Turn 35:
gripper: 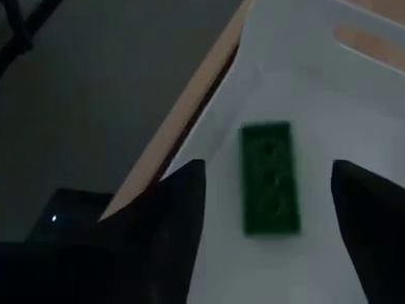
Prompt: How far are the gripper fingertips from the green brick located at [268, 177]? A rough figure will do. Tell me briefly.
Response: 0.08m in a straight line.

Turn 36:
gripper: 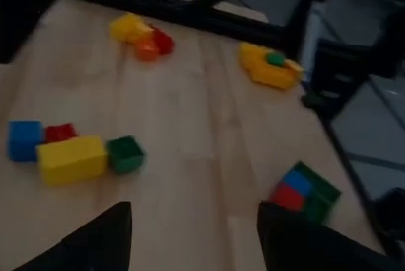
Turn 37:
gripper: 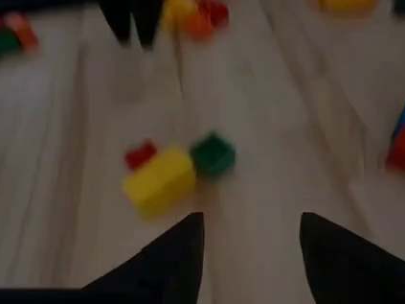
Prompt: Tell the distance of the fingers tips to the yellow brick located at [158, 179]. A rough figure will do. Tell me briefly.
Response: Around 0.17m to the yellow brick located at [158, 179].

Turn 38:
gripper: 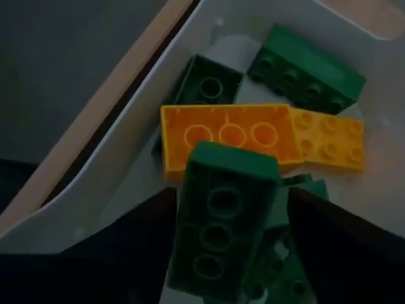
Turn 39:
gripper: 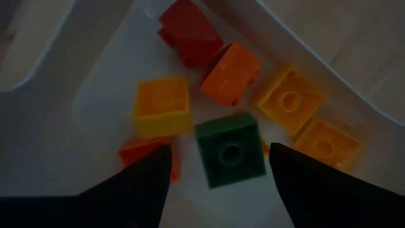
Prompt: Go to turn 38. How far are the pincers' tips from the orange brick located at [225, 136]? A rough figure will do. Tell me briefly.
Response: 0.03m in a straight line.

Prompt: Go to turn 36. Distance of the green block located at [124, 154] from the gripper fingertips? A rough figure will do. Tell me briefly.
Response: The fingertips are 0.23m from the green block located at [124, 154].

